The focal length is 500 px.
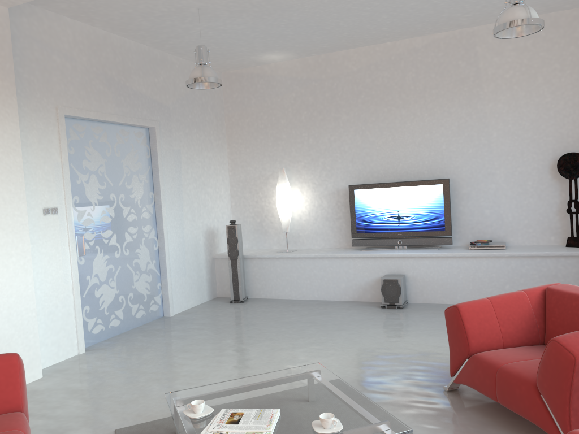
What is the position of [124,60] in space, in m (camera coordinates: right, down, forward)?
(-1.97, -1.87, 5.99)

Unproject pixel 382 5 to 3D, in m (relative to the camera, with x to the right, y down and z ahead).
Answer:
(1.02, -2.32, 5.48)

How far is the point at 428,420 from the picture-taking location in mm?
3258

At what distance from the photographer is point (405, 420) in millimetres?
3279

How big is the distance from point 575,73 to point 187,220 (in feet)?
17.4

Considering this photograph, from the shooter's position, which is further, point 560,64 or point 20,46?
point 560,64

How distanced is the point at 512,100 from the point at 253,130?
3.71 m

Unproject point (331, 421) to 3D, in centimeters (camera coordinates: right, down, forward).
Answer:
(21, 106, 258)

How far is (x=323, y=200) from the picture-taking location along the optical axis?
24.6ft

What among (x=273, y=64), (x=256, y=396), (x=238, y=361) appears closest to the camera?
(x=256, y=396)

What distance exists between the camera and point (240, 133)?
7.96 m

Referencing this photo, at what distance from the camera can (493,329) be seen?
343cm

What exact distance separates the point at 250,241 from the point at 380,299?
2.41 m

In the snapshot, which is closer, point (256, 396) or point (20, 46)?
point (256, 396)

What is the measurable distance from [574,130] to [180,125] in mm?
5056

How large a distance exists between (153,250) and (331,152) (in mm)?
2887

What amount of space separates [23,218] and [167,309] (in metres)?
2.57

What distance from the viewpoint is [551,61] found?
6.15 m

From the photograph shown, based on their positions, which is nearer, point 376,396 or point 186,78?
point 376,396

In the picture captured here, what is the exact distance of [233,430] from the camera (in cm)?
260

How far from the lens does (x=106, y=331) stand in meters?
5.67

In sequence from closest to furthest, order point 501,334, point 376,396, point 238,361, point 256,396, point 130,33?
point 256,396 → point 501,334 → point 376,396 → point 238,361 → point 130,33

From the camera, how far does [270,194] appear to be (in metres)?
7.83
